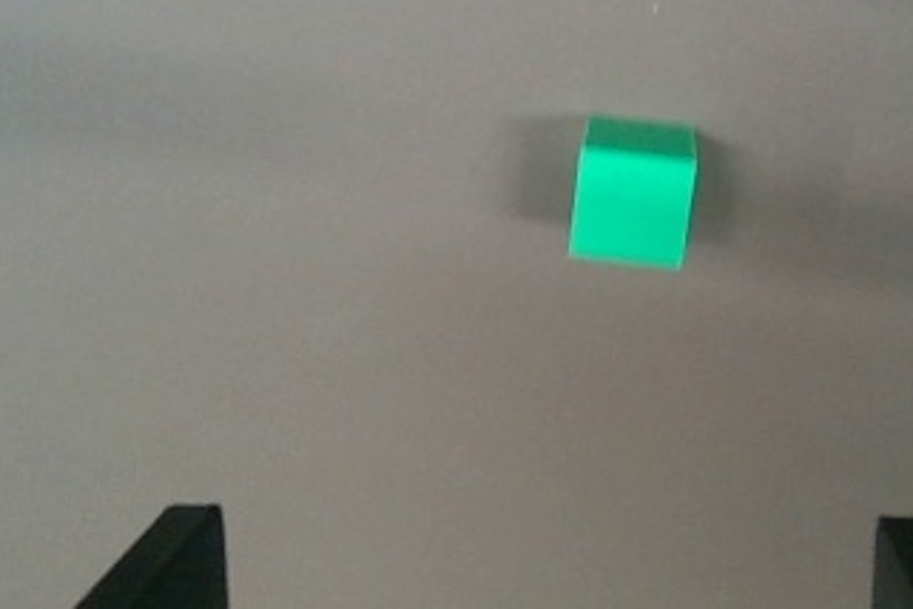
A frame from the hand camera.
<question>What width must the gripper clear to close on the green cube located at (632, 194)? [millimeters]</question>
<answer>approx. 33 mm</answer>
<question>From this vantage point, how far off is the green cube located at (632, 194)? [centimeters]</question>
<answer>approx. 32.2 cm</answer>
